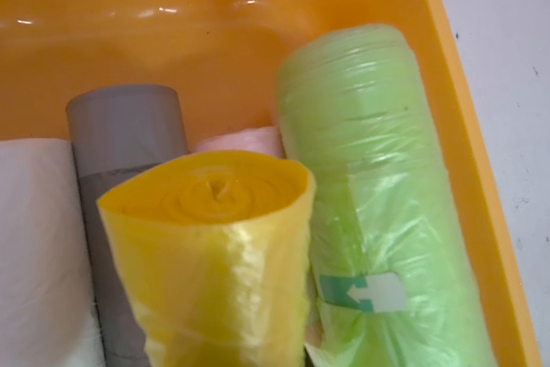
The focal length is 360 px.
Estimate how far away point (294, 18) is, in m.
0.197
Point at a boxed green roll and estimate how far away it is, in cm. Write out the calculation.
Position in the image: (406, 354)
Opposite edges: (319, 292), (466, 251)
Size in the image = sqrt((466 - 319)**2 + (292 - 251)**2) = 153 px
Physical size ~ 4.5 cm
Distance from the camera = focal length * physical size / size in the image = 360 * 4.5 / 153 = 10.6 cm
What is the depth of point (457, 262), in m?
0.105
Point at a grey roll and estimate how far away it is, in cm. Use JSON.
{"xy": [127, 133], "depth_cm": 12.7}
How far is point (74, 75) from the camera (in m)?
0.164
